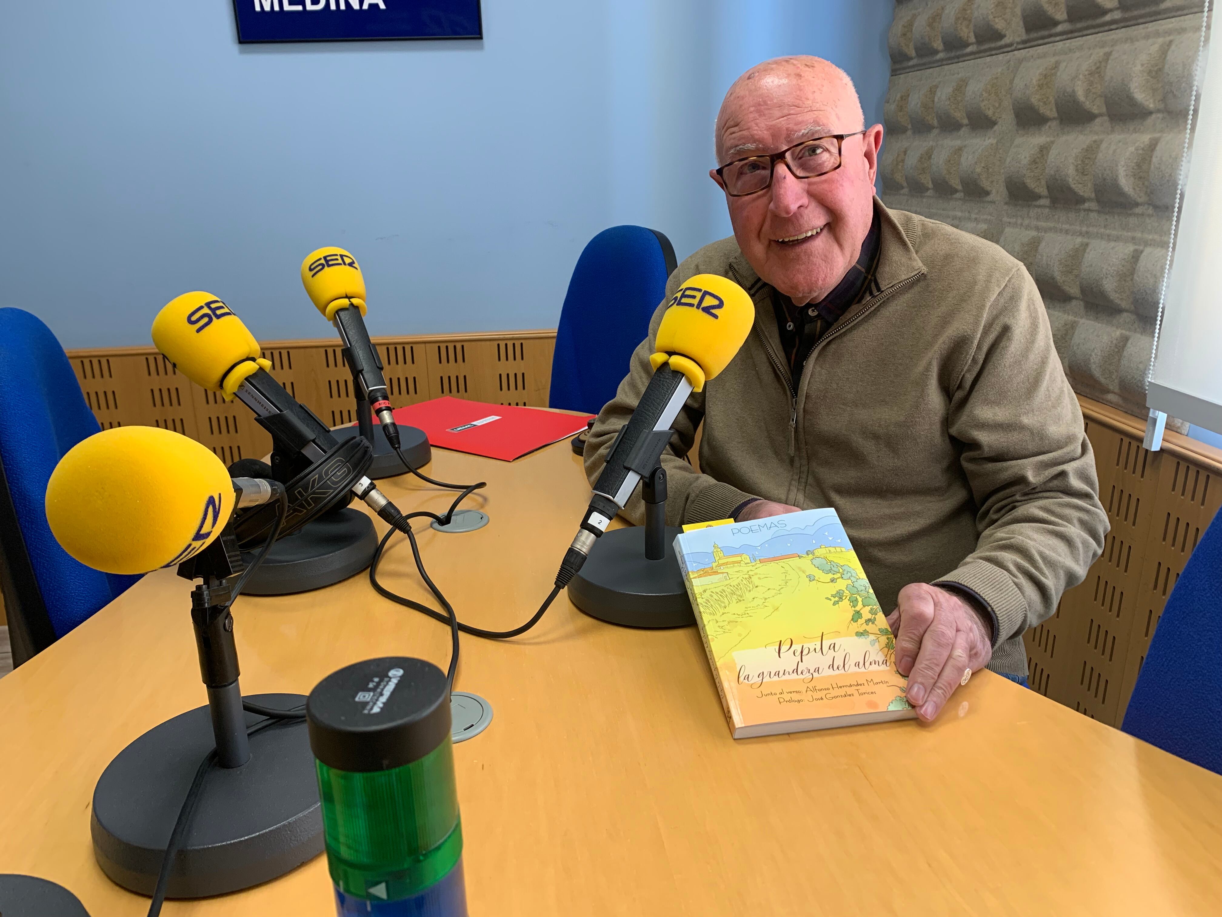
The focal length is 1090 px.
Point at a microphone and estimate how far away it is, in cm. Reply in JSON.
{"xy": [673, 379], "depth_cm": 86.4}
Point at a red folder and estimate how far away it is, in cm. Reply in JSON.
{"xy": [490, 427], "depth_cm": 149.2}
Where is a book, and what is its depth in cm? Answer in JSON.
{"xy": [792, 625], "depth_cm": 83.1}
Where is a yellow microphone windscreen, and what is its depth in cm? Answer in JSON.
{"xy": [137, 500], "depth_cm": 53.8}
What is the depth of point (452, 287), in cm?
213.3
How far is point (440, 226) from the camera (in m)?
2.09
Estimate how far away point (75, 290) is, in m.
2.03
